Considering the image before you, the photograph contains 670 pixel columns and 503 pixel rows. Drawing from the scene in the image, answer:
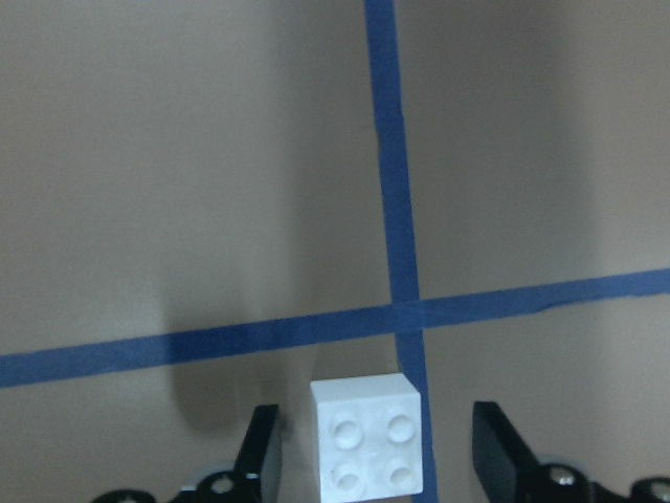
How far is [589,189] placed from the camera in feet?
0.58

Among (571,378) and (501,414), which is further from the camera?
(571,378)

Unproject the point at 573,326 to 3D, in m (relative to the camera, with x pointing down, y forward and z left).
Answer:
(0.027, 0.180, -0.087)

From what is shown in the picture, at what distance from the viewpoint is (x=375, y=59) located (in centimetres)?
16.2

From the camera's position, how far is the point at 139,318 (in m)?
0.15

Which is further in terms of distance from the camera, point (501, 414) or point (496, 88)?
point (496, 88)

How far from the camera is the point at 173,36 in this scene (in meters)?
0.15

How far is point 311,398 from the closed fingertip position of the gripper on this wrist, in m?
0.02

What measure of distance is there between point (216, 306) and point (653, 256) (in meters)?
0.16

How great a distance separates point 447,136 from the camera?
16.8 cm

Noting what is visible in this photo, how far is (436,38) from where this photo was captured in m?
0.17

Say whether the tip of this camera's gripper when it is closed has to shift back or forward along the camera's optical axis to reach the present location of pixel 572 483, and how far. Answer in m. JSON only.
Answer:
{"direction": "back", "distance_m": 0.055}

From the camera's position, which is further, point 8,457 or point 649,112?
point 649,112

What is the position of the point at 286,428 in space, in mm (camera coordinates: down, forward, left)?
(59, 165, 17)

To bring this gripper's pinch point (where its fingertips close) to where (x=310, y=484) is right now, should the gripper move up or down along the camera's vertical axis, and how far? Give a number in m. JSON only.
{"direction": "down", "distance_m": 0.022}

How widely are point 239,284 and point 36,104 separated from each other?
8.2cm

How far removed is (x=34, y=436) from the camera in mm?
151

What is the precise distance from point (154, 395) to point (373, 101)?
0.12 metres

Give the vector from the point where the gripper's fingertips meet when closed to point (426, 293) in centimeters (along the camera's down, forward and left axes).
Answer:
(-4.3, 1.0, -1.9)

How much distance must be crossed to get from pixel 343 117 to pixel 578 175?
0.291 ft

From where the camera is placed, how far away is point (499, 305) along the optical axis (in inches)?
6.88

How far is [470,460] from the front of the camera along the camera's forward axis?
0.580 feet

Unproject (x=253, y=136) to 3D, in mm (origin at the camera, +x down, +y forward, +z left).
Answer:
(-38, 157, 27)

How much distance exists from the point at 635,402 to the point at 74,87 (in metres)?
0.23

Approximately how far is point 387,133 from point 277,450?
107 mm
